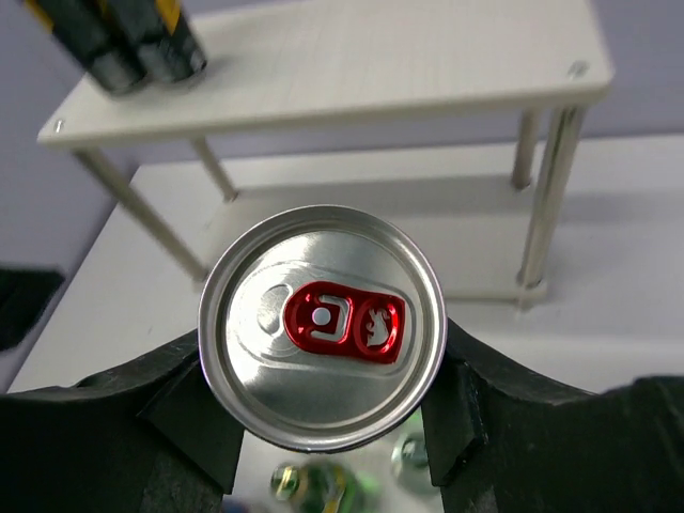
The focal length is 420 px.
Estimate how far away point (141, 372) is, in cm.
8.0
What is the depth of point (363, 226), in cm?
9.7
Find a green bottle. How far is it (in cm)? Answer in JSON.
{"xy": [316, 486], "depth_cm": 36.6}
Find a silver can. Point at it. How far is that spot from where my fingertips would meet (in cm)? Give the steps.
Where the fingertips would meet: at (335, 306), depth ≈ 14.9 cm
Silver can: at (324, 312), depth ≈ 9.0 cm
Ahead = object depth − fingertip depth = 9.0 − 14.9 = -5.9 cm
Right of the fingertips ≈ 0.0 cm
Down from the fingertips ≈ -0.6 cm
Distance = √(ahead² + right² + down²) = √((-5.9)² + 0.0² + (-0.6)²) = 5.9 cm
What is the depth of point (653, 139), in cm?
66.8
